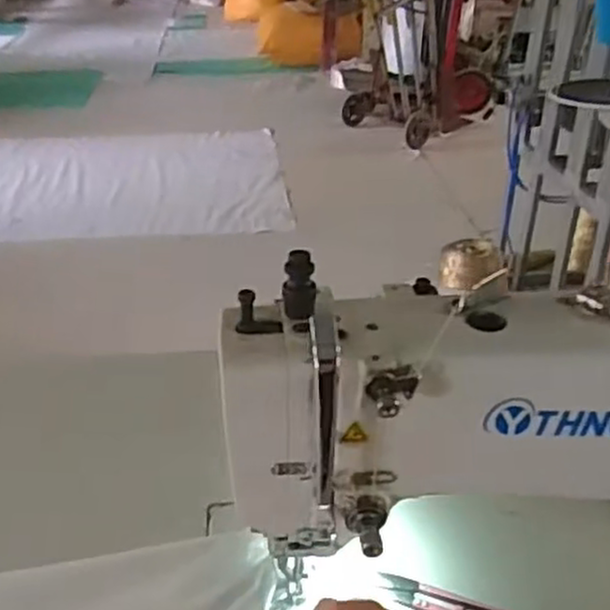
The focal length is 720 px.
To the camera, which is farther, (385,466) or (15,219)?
(15,219)

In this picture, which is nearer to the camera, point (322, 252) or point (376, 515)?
point (376, 515)

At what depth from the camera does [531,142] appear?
1999 mm

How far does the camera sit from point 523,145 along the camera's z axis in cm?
202.5

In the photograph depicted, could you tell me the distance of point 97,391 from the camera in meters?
1.99

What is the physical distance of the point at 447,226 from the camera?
2.70 meters

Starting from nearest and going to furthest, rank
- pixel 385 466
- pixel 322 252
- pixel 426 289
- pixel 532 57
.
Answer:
1. pixel 385 466
2. pixel 426 289
3. pixel 532 57
4. pixel 322 252

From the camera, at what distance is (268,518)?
0.45 m

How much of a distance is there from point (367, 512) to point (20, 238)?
8.169 feet

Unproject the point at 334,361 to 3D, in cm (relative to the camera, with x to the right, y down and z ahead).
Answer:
(1.4, 2.8, 35.5)

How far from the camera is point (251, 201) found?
9.352ft

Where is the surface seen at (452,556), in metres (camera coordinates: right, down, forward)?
(0.113, 0.192, 0.559)

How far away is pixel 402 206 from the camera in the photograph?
2.83 metres

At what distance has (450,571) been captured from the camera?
1.821 feet

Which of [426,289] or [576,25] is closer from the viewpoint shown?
[426,289]

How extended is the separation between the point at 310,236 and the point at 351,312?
7.319 ft

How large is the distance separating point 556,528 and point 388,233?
2.16 meters

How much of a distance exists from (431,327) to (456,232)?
7.614 ft

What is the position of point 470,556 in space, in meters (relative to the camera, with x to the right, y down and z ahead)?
(0.127, 0.194, 0.564)

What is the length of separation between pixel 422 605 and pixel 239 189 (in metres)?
2.55

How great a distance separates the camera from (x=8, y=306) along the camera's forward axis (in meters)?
2.64

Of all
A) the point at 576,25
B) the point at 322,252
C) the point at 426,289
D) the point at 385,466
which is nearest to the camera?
the point at 385,466

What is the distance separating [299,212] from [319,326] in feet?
8.04
